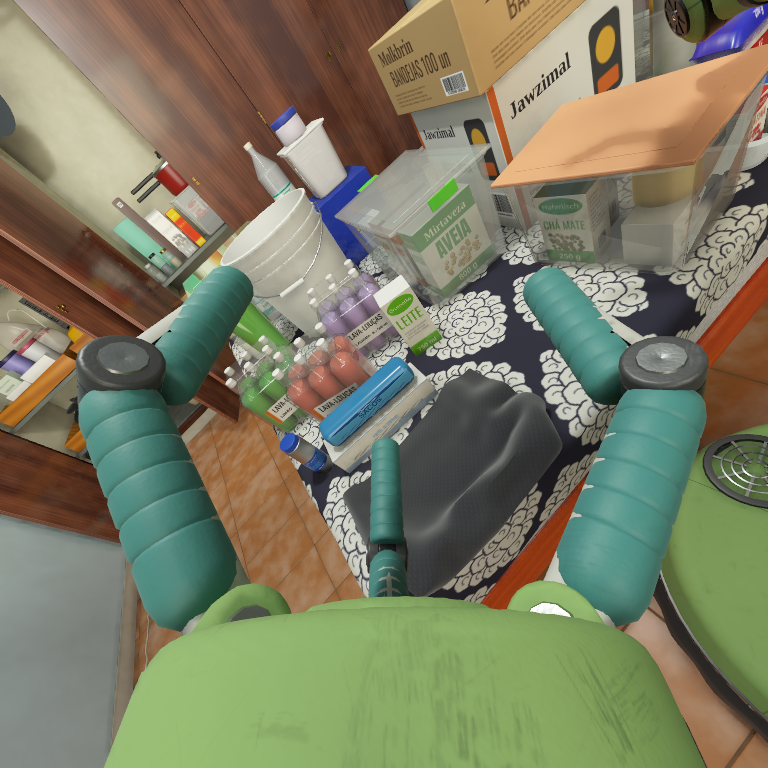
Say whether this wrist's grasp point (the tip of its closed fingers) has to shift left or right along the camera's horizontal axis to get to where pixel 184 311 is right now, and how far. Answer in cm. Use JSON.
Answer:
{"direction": "left", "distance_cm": 5.1}

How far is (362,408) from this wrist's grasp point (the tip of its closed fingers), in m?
0.518

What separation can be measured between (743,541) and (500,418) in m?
0.451

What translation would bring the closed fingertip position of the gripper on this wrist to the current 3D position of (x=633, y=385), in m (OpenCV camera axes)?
(0.049, 0.012, -0.062)

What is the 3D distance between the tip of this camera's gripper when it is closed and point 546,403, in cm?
50.5

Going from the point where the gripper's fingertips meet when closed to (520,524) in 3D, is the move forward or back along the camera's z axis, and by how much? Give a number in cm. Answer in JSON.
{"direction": "forward", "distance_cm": 40.4}

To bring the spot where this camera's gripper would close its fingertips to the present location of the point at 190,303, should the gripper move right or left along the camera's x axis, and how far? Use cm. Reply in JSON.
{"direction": "left", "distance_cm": 5.1}

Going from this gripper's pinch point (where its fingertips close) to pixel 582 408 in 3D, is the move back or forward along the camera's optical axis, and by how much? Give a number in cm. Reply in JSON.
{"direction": "forward", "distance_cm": 39.3}

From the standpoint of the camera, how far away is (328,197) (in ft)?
3.734

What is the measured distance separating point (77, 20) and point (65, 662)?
102.49 inches

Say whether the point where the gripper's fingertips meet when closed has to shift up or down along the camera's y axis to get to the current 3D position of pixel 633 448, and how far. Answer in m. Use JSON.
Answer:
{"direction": "down", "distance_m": 0.023}

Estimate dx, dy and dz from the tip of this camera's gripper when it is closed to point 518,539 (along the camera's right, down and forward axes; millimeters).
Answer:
(221, 268, 426)

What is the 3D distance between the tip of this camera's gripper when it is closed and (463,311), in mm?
712

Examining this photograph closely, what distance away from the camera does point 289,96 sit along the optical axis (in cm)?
188.1

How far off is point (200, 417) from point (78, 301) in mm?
1075

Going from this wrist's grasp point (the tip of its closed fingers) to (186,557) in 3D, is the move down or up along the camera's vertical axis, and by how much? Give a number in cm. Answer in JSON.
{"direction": "down", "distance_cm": 3.8}

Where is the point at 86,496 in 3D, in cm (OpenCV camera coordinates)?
(-167.1, 63.2, 189.0)

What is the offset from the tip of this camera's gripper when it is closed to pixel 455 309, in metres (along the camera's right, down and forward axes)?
(0.172, -0.169, 0.688)

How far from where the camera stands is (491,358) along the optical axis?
2.206 feet

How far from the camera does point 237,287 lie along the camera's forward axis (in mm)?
98
